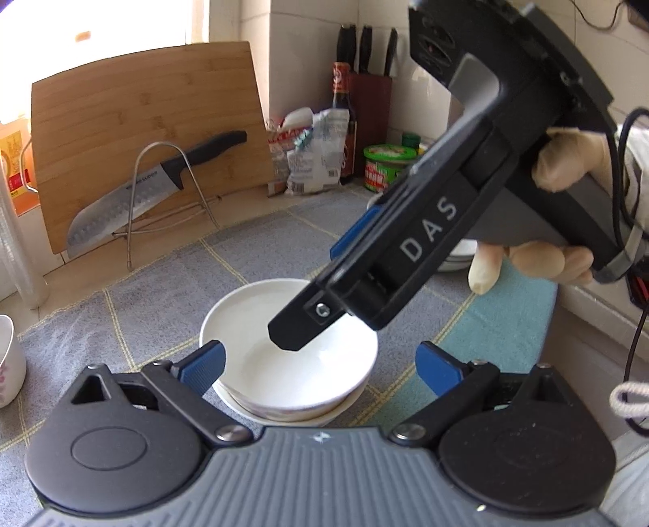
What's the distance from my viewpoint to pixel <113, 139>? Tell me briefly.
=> Close to 29.5 centimeters.
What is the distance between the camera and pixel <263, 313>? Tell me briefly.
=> About 21.8 centimeters.
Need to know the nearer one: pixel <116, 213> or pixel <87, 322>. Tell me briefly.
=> Pixel <87, 322> is the nearer one.
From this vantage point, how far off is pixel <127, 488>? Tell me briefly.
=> About 3.7 centimeters from the camera.
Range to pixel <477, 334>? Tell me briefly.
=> 27.8 centimeters.
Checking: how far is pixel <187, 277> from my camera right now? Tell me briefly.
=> Estimated at 33.0 centimeters.
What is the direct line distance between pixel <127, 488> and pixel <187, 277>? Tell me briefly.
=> Looks like 31.9 centimeters.
